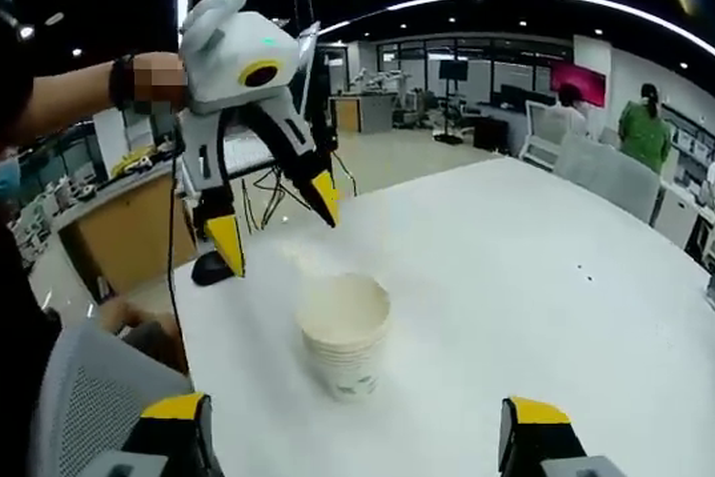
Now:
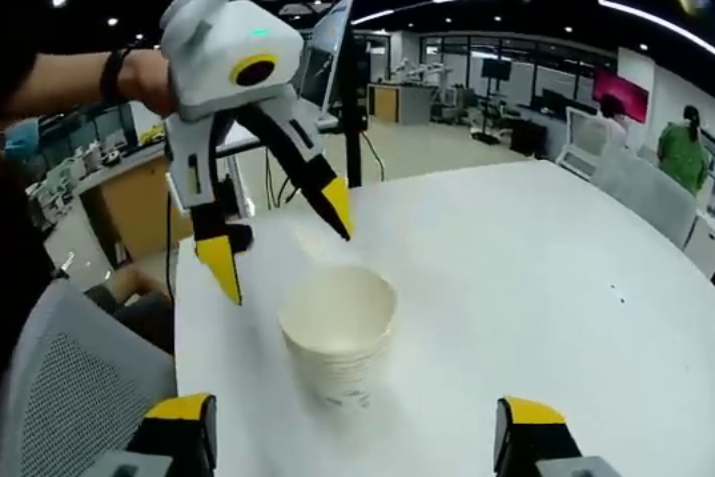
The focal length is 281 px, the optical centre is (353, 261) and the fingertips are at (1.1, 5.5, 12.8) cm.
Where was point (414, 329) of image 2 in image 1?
[407, 327]
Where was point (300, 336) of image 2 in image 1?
[313, 333]
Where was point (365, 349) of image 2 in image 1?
[365, 341]
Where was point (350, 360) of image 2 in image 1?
[353, 351]
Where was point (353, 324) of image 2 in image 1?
[357, 320]
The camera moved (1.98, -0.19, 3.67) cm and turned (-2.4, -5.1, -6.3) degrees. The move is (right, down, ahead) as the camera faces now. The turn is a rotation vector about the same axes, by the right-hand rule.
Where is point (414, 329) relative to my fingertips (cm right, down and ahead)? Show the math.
In image 1: (407, 327)
Lens distortion: too large to triangulate
Estimated depth: about 29.0 cm
Right of the camera: about 6.6 cm
Down from the camera: about 7.3 cm
From the fingertips = (right, down, depth) - fingertips = (6.6, 7.3, 29.0) - (1.1, 5.5, 12.8) = (5.5, 1.8, 16.2) cm
Between the fingers? no
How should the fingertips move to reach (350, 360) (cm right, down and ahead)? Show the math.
In image 1: (353, 351)
Lens distortion: small
Corrected for the turn = (353, 351) rotated by (2.4, 5.1, 6.3) degrees = (369, 339)
Disparity in y = 339 - 360 = -21 px
Pixels from centre = 339 - 261 = 78 px
Depth = (focal length * move down - pixels from centre * move ahead) / disparity = (281 * (-0.19) - 78 * 3.67) / (-21) = (-53.39 - 286.26) / (-21) = -339.65 / (-21) = 16.2 cm
Right of the camera: about -0.1 cm
Down from the camera: about 5.9 cm
From the fingertips = (right, down, depth) - fingertips = (-0.1, 5.9, 16.2) - (1.1, 5.5, 12.8) = (-1.2, 0.4, 3.4) cm
Between the fingers? no
